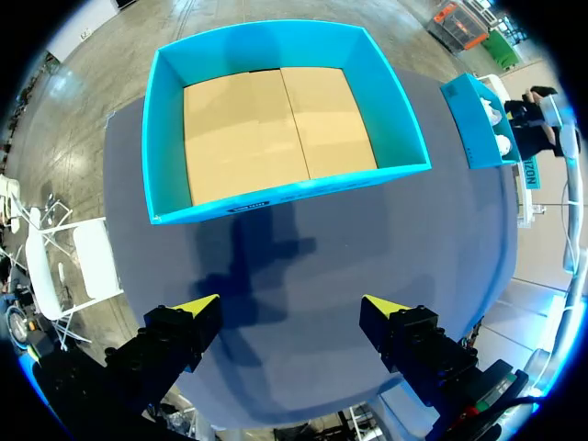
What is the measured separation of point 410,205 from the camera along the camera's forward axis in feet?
1.222

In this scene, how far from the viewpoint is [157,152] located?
0.192 m

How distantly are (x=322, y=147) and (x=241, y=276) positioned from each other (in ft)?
0.904

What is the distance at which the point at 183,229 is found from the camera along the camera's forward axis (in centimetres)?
31.0

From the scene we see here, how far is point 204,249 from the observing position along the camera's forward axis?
1.040 ft

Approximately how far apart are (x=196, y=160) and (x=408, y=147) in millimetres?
359

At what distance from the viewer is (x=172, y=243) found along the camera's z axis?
307 mm

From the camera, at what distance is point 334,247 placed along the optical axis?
1.148 ft

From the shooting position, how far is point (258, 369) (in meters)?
0.339

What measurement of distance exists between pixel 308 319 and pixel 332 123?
1.265 feet

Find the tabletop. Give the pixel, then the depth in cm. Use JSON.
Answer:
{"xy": [386, 249], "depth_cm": 36.7}

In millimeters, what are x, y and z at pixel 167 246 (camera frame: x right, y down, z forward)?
(-231, 40, 306)

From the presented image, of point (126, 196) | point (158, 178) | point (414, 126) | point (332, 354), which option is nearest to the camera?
point (158, 178)

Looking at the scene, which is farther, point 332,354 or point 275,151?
point 332,354

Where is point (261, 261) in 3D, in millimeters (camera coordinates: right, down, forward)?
(-54, 64, 332)

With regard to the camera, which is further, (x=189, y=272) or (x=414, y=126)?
(x=189, y=272)

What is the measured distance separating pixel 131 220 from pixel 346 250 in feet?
1.417

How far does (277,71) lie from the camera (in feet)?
1.030
